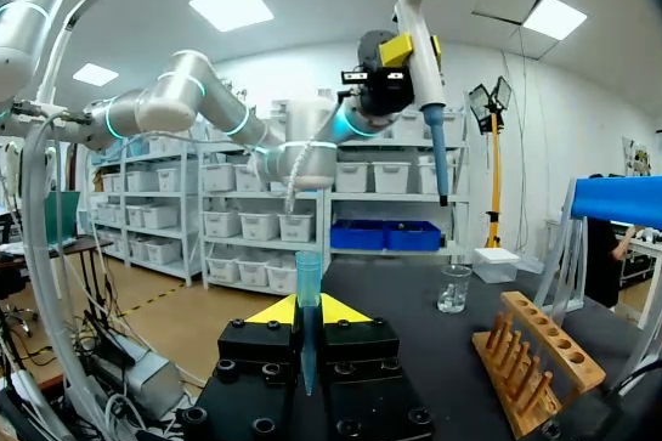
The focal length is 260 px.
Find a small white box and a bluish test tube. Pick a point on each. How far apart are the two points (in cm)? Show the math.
Small white box: pixel (390, 174), depth ≈ 185.8 cm
Bluish test tube: pixel (309, 277), depth ≈ 10.7 cm
Difference across the image ≈ 65.5 cm
Depth difference = 185.8 − 10.7 = 175.1 cm
Total distance = √(difference across the image² + depth difference²) = √(65.5² + 175.1²) = 186.9 cm
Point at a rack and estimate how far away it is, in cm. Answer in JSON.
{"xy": [181, 269], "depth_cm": 248.7}
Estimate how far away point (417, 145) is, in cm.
179.0
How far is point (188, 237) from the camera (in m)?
2.51
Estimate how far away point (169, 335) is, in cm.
140.9
